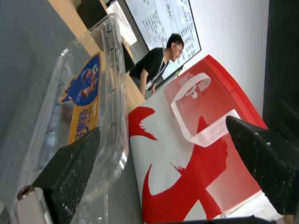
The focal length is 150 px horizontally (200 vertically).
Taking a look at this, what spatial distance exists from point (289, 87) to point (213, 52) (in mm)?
1584

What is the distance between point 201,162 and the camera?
11.92 inches

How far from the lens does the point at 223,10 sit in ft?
8.64

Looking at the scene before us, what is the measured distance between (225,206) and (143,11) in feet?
8.50

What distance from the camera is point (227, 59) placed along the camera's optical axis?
3.06 metres

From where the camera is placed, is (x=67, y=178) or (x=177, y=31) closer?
(x=67, y=178)

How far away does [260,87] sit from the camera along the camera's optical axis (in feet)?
11.41

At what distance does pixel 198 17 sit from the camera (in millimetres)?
2634

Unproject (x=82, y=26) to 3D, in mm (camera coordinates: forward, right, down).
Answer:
(485, -216, -211)

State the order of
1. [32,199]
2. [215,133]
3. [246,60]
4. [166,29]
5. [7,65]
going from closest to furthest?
[32,199] → [7,65] → [215,133] → [166,29] → [246,60]

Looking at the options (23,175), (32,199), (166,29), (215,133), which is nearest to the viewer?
(32,199)

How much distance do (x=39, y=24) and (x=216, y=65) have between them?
0.38 m

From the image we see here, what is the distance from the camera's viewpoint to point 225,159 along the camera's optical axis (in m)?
0.28

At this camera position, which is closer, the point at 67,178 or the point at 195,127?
the point at 67,178

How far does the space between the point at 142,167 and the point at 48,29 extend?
305 millimetres

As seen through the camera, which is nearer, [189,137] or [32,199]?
[32,199]

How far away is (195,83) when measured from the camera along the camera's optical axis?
36.5 centimetres

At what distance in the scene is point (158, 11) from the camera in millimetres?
2472

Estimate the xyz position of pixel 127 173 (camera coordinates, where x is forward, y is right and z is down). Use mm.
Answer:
(353, -52, 106)

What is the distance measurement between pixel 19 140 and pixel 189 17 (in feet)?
9.47

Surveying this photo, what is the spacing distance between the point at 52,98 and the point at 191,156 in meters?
0.26

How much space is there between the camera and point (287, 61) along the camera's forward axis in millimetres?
2796

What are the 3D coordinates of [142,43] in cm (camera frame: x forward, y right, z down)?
(288.3, -14.4, -99.6)
